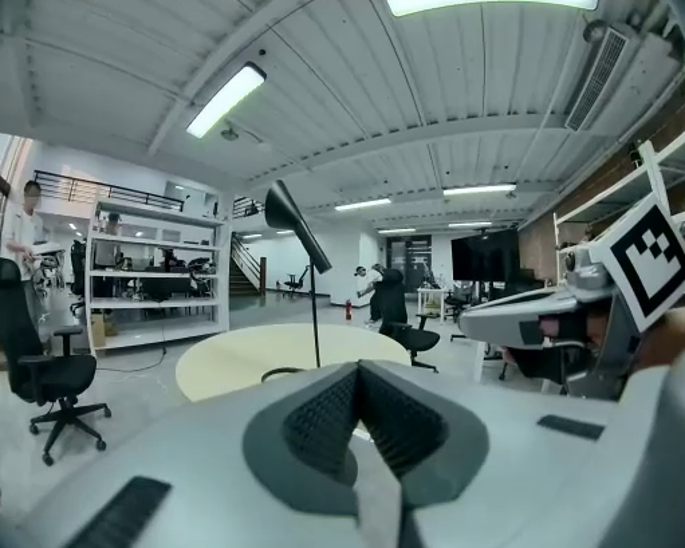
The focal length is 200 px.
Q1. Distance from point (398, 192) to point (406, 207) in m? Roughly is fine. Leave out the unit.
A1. 0.8

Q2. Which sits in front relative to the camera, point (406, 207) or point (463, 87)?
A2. point (463, 87)

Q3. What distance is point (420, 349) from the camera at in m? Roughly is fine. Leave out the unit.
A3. 1.8

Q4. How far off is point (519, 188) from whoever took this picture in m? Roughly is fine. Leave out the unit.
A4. 3.0

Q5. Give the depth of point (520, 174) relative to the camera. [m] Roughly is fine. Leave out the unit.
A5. 2.7

